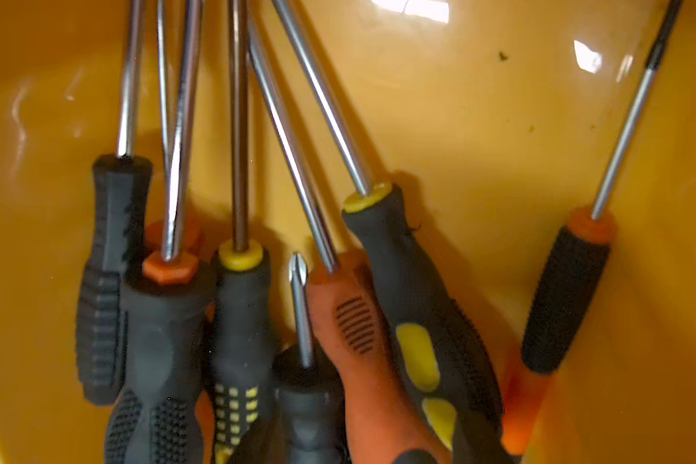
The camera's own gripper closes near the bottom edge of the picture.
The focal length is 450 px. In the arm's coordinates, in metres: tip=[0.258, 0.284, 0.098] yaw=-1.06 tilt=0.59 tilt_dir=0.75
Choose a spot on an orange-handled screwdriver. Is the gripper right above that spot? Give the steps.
Orange-handled screwdriver: at (378, 376)
Where the gripper would land: (389, 388)
Gap right in the picture ≈ -0.003 m
Gap up in the picture ≈ 0.003 m
Picture right, in the arm's axes = (cos(yaw), sin(yaw)) = (cos(-1.06), sin(-1.06)) = (0.489, -0.872)
Picture up, in the arm's axes = (-sin(yaw), cos(yaw)) = (0.872, 0.489)
Move = gap right * picture right + gap up * picture up = -0.003 * (0.489, -0.872) + 0.003 * (0.872, 0.489) = (0.001, 0.004) m
New position = tip + move = (0.258, 0.284) + (0.001, 0.004) = (0.259, 0.288) m
Distance to move = sqrt(0.001^2 + 0.004^2) = 0.004 m
Lined up (within 0.02 m)? 0.004 < 0.02, so yes
